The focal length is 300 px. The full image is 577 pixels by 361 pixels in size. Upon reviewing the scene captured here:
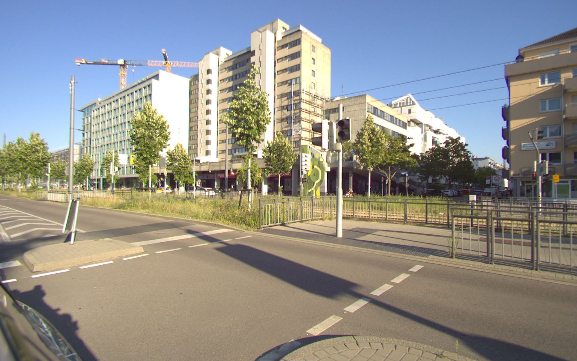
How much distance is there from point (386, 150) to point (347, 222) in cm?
1184

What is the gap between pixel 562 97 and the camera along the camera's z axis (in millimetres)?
30902

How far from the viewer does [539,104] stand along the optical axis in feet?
105

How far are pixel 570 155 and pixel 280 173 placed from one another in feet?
96.7

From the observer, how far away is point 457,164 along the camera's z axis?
231 ft

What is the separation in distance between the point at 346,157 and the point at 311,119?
17046mm

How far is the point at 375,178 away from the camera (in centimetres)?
5556

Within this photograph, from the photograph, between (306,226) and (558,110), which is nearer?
(306,226)

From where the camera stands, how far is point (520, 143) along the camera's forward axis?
33.0 metres

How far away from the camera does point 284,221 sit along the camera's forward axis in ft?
34.0

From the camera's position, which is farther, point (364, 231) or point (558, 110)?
point (558, 110)

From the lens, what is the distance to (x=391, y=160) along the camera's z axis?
41708 millimetres

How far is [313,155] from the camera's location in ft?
155

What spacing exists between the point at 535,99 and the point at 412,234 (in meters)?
34.8

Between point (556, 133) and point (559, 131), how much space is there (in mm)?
353

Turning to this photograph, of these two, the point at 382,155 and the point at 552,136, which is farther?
the point at 552,136

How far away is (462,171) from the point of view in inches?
2716

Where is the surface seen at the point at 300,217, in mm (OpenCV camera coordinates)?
(617, 1369, 11132)

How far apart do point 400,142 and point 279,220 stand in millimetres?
38535

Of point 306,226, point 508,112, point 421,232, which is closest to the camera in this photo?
point 421,232

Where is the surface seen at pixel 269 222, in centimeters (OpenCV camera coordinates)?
(-47, 136, 977)

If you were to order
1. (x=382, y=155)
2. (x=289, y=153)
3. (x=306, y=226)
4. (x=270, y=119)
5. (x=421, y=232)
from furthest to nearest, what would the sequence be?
(x=289, y=153)
(x=382, y=155)
(x=270, y=119)
(x=306, y=226)
(x=421, y=232)

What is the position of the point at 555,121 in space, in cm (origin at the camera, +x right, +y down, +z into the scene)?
(2820, -589, 3116)
